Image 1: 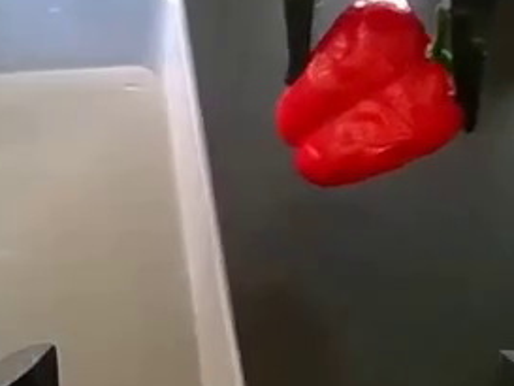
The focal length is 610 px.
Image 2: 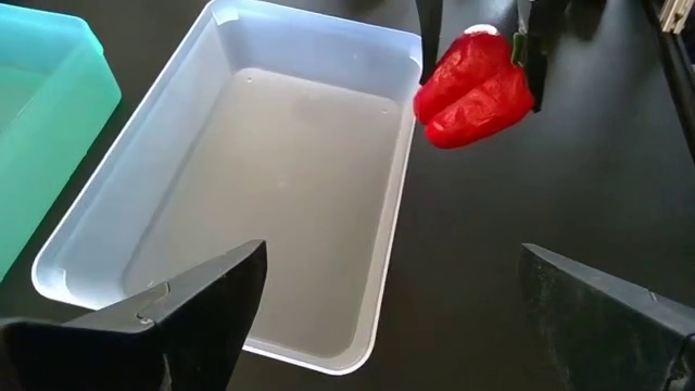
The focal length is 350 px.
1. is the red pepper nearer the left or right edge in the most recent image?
right
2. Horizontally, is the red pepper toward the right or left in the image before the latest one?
right
